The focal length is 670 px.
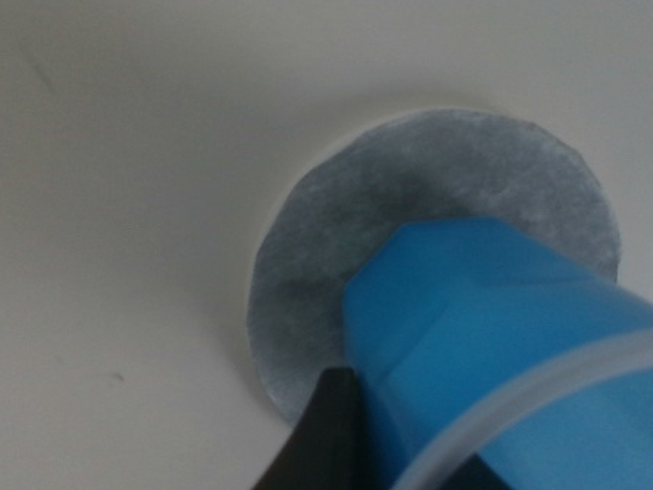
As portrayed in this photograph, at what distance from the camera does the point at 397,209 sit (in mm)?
151

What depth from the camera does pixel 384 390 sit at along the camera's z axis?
0.397 ft

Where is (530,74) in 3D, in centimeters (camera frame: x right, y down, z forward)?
(4.7, -3.9, 15.3)

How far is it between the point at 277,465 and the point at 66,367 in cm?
8.0

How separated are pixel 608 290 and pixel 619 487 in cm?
4.8

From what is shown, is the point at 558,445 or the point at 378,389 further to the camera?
the point at 558,445

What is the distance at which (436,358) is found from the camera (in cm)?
14.1

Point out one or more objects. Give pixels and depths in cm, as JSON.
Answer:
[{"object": "cup", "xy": [514, 333], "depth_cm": 14.9}, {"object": "mat", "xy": [469, 156], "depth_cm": 15.0}]

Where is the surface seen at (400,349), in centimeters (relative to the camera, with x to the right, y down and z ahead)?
(1.6, 2.2, 14.1)

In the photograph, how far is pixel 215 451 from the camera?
0.521 ft

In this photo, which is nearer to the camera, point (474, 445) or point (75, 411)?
point (474, 445)

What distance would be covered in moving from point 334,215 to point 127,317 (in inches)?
1.99

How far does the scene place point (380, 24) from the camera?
144 millimetres

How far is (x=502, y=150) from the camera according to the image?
0.152 m

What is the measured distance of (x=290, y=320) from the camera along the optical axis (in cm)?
15.1

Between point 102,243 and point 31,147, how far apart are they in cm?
2.3

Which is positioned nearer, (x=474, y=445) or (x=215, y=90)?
(x=474, y=445)

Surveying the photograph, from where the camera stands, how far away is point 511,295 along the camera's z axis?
15.3cm
